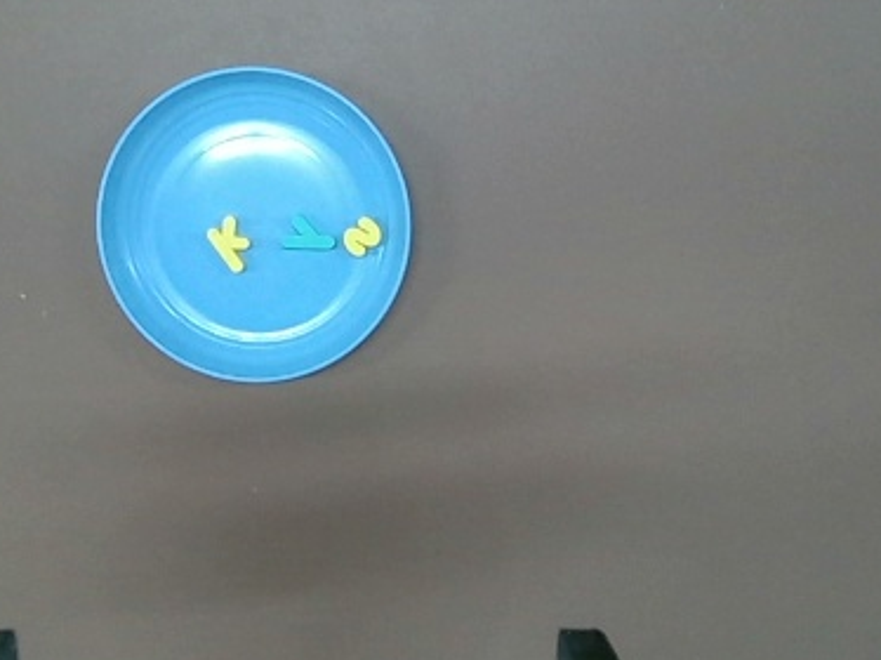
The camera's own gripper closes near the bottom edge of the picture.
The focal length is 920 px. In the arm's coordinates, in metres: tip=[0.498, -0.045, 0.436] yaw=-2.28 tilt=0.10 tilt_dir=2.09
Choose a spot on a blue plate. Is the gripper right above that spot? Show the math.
Blue plate: pixel (255, 201)
Spot straight below the gripper: (354, 281)
Offset right in the image ≈ -0.062 m
Offset up in the image ≈ 0.052 m
Image right, in the arm's axes = (cos(yaw), sin(yaw)) = (cos(-2.28), sin(-2.28)) = (-0.651, -0.759)
Image up, in the arm's axes = (-sin(yaw), cos(yaw)) = (0.759, -0.651)
Move = offset right * image right + offset up * image up = -0.062 * (-0.651, -0.759) + 0.052 * (0.759, -0.651) = (0.080, 0.013) m
New position = tip + move = (0.498, -0.045) + (0.080, 0.013) = (0.578, -0.032) m
Length of the move = sqrt(0.080^2 + 0.013^2) = 0.081 m
Lined up (within 0.02 m)? 0.081 >= 0.02, so no
